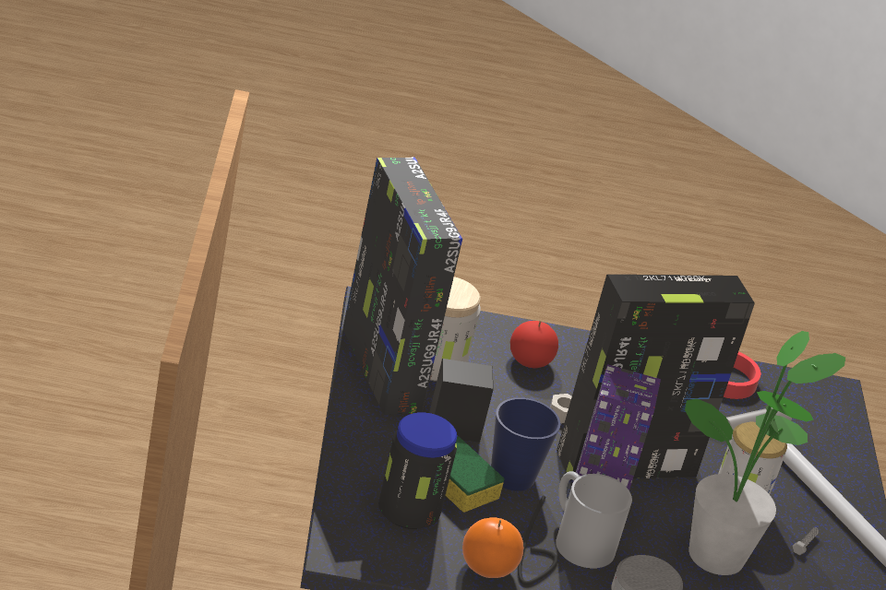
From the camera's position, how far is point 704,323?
2.595 meters

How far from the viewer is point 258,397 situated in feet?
13.935

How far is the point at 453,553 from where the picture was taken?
8.315ft

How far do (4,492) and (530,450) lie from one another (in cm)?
157.6

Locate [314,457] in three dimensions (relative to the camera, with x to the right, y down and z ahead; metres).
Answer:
(-0.262, 0.331, 4.120)

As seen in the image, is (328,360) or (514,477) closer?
(514,477)

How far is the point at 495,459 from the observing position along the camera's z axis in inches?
104.31

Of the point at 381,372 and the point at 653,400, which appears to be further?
the point at 381,372

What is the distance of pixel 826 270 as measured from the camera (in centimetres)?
511.8

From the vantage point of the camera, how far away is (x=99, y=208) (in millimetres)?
4720

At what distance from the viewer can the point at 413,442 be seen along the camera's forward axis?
248.7 centimetres

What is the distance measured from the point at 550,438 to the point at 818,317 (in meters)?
2.446

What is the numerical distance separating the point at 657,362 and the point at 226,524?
1.506 meters

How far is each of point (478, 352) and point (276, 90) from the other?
8.411ft

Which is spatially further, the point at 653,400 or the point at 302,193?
the point at 302,193

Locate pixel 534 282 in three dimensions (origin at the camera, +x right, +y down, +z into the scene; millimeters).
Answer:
(218, -30, 4815)

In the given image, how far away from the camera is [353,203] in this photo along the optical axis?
16.248ft

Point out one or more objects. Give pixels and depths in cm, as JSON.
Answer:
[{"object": "cup", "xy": [522, 441], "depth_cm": 259.9}, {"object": "box", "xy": [619, 424], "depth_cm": 254.7}]
